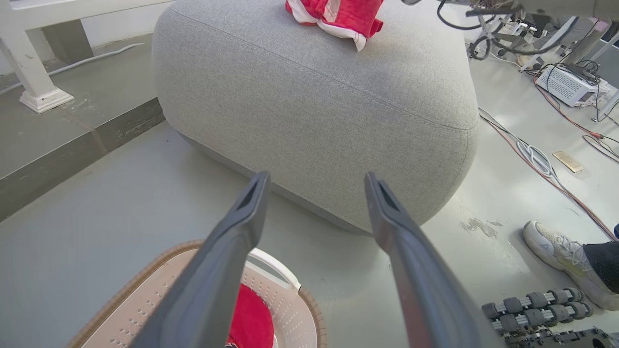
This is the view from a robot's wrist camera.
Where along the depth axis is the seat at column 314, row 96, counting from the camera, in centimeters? Roughly 30.6 cm.
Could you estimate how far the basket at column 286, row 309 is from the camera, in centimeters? About 31.9 cm from the camera.
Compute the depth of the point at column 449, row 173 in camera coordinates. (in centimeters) Maybe 31.1 cm.
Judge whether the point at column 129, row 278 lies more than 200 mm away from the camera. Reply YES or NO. YES
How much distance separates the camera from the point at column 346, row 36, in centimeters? Approximately 30.7 cm.
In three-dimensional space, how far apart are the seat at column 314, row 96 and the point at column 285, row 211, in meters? Around 0.289 m.
